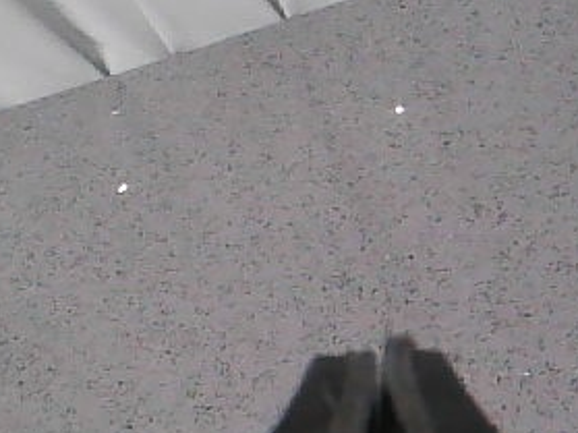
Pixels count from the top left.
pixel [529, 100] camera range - 22 inches
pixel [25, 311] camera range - 25 inches
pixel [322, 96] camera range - 25 inches
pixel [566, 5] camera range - 23 inches
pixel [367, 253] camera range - 21 inches
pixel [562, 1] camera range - 24 inches
